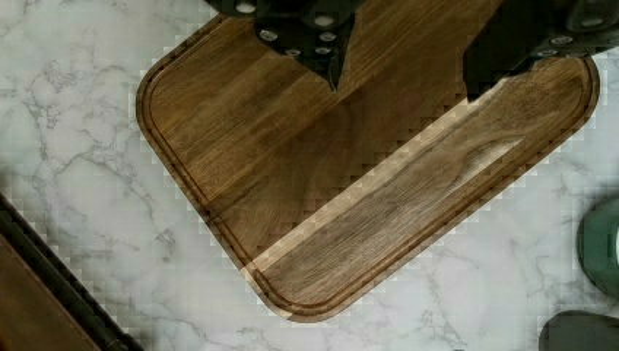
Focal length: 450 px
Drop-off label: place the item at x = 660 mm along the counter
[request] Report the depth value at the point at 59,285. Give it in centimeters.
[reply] 39 centimetres
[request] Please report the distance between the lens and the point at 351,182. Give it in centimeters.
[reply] 44 centimetres
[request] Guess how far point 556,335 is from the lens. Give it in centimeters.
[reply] 41 centimetres
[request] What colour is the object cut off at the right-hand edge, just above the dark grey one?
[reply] Dark green.
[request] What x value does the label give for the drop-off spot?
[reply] The label gives an x value of 660 mm.
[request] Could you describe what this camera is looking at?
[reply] A wooden board with rounded corners and a groove around its edge lies on a pale, marble-patterned surface. Black gripper fingers reach in from the top of the view. Parts of a brown object at the lower left and of green and dark objects at the lower right are also visible.
